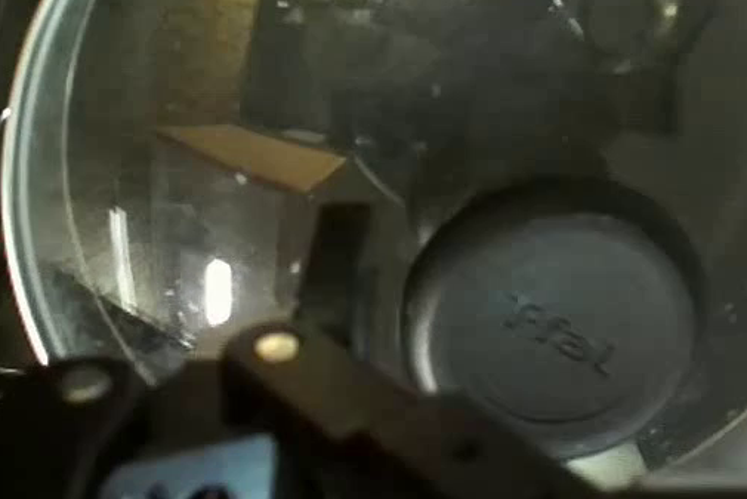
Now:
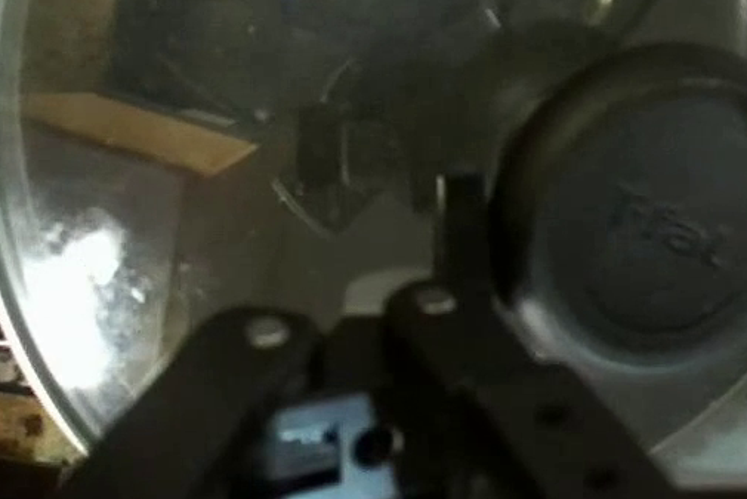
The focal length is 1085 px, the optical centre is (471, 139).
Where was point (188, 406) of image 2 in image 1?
on the gripper
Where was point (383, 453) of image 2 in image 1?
on the gripper
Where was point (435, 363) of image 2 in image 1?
on the gripper
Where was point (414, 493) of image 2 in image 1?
on the gripper
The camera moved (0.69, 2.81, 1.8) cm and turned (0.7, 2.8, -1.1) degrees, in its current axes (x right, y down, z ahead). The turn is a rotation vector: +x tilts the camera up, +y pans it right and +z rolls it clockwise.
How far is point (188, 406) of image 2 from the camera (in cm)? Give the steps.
Same point in image 1: it moves with the camera, so can't triangulate
Depth ≈ 10.4 cm
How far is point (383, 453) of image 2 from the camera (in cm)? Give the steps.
Same point in image 1: it moves with the camera, so can't triangulate
Depth ≈ 11.8 cm
